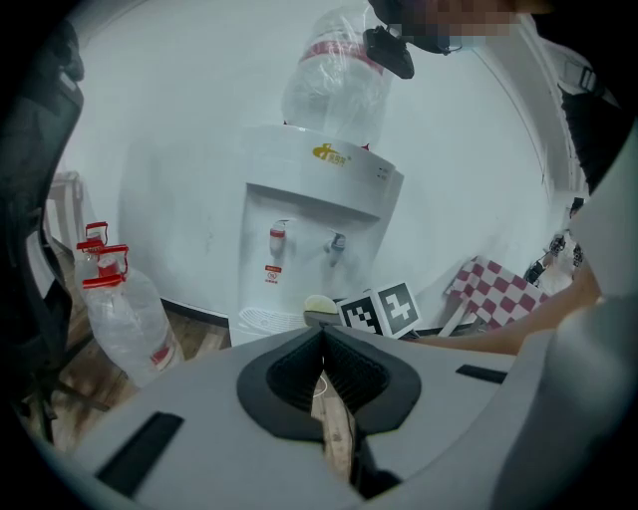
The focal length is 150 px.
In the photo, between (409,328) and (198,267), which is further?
(198,267)

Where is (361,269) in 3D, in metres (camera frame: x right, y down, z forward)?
(0.089, 0.031, 0.319)

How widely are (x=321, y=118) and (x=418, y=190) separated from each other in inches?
19.21

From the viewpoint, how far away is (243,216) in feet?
0.76

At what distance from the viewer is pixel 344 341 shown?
8.4 centimetres

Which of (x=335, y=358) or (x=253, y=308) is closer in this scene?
(x=335, y=358)

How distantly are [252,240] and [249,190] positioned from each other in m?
0.09

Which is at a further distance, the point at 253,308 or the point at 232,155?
the point at 232,155

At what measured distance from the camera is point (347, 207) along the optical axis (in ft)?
0.80

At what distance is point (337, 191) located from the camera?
0.23 metres

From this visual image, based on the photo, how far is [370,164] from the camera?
0.717 feet

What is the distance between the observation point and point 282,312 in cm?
34.5

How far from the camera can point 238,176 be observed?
0.20 m

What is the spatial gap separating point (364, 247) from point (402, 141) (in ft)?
1.59

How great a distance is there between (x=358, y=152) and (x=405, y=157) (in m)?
0.42

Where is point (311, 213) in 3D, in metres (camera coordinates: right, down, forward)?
(-0.015, -0.071, 0.253)

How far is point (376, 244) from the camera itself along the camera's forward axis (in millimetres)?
288

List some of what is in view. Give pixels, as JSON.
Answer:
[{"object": "water dispenser", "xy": [319, 214]}]
